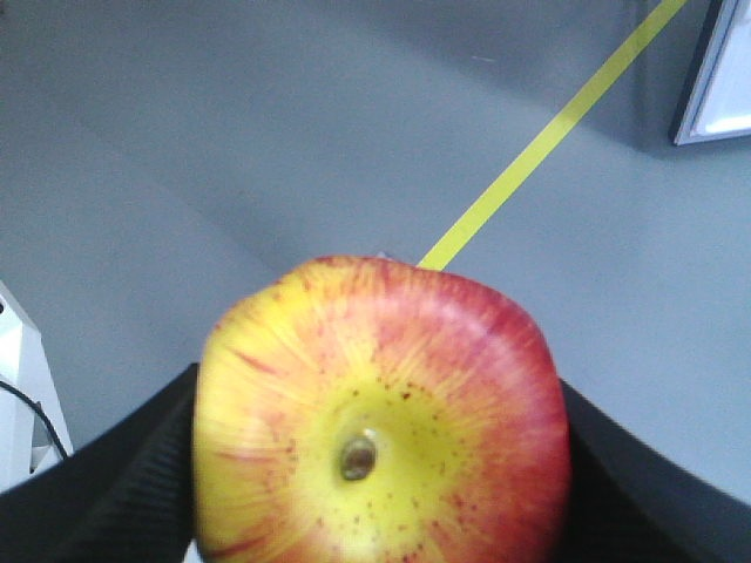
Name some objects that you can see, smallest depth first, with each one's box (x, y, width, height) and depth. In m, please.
- white panel: [694, 0, 57, 136]; 1.168 m
- yellow tape strip: [419, 0, 269, 270]; 1.301 m

